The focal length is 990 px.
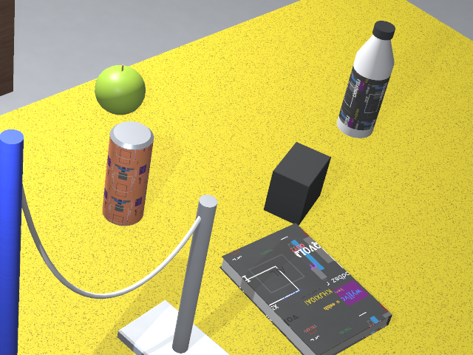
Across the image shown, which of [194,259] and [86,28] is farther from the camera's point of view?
[86,28]

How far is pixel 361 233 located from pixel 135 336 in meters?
0.37

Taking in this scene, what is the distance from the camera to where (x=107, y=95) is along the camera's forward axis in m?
1.39

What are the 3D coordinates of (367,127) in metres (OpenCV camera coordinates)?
(0.195, -0.074, 1.476)

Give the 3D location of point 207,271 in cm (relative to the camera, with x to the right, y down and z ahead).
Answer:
(-3.6, 11.6, 122.8)

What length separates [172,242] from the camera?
1.26m

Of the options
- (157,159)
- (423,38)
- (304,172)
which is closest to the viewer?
(304,172)

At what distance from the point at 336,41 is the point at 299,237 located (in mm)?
521

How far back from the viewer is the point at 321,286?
3.973 feet

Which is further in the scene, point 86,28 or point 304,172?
point 86,28

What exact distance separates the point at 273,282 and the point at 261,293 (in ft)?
0.08

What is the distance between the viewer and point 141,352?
3.608 ft

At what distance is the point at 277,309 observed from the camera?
1.17 metres

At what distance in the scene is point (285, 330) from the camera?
1.17 m

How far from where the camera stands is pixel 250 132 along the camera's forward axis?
1454mm

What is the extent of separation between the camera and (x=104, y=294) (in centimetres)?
91.6

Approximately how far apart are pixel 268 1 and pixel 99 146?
2.35 metres
